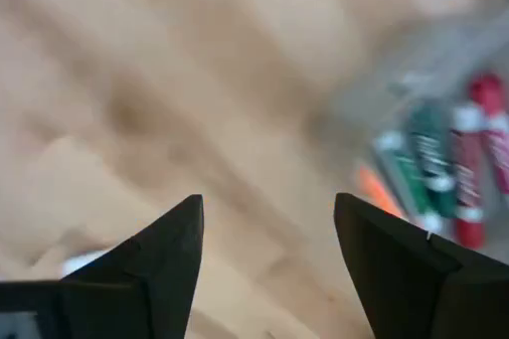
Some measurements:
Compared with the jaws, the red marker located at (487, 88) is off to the right.
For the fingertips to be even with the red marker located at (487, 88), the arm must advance 133 millimeters.
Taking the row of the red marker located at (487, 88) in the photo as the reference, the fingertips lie below it.
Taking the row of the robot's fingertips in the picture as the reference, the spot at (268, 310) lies below it.
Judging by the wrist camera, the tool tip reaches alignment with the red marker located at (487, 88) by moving up.
